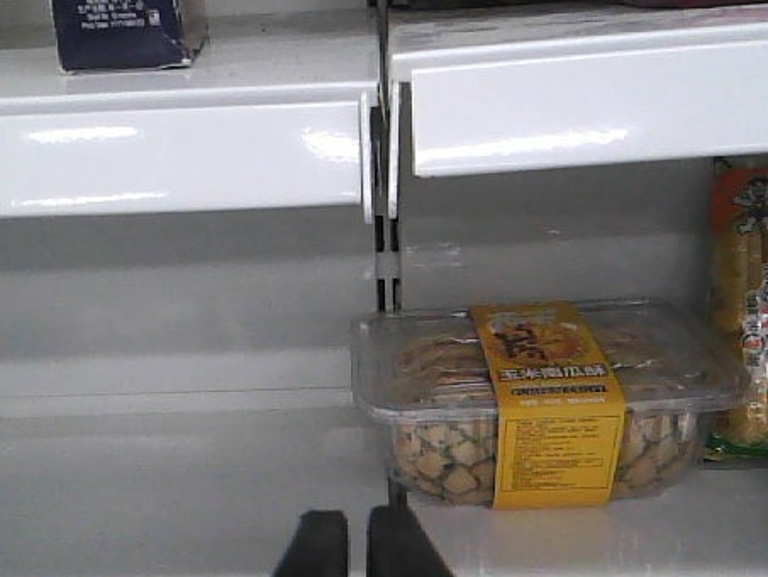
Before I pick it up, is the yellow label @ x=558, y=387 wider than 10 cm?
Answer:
No
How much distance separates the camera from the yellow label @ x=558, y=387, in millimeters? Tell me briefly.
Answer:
From where the picture was taken, the yellow label @ x=558, y=387 is about 498 mm away.
